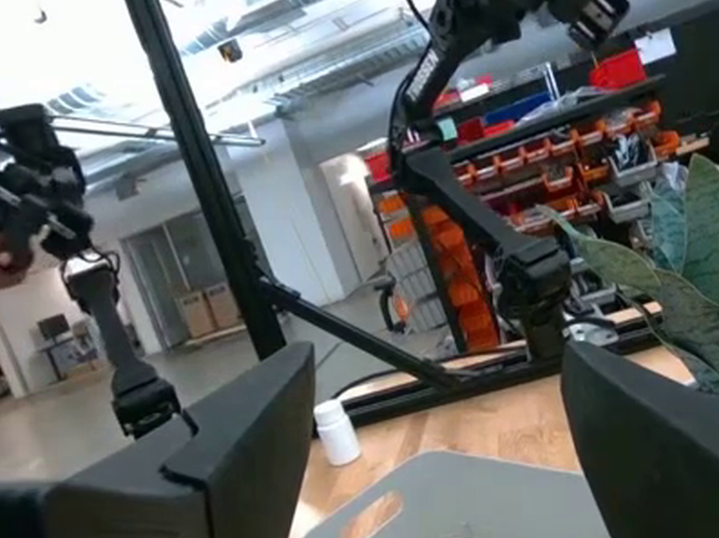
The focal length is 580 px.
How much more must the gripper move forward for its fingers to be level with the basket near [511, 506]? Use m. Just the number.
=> 0.225
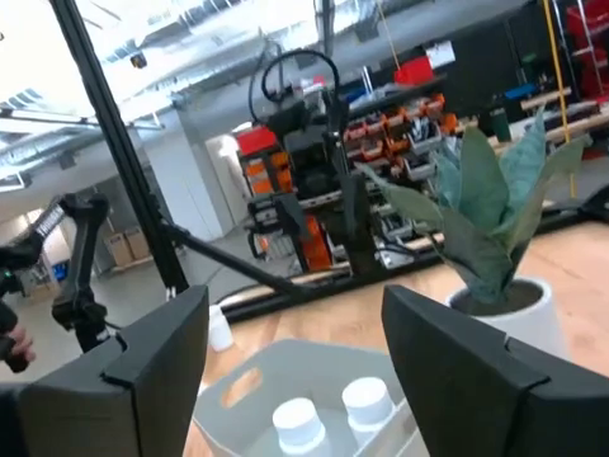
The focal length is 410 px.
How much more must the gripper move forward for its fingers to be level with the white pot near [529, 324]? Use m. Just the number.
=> 0.208
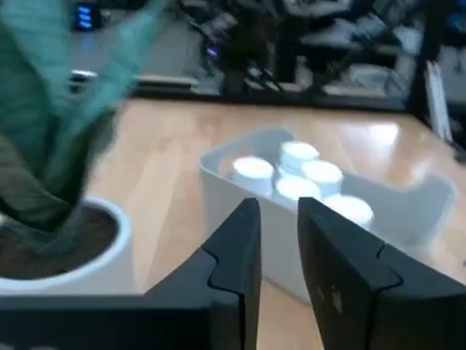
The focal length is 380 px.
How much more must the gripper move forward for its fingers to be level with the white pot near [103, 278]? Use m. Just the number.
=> 0.088
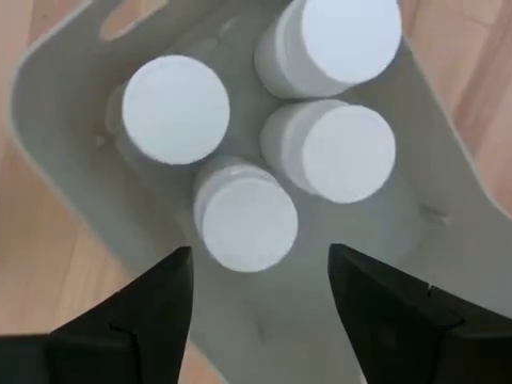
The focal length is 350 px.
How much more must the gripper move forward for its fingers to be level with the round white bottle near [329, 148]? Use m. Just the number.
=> 0.034
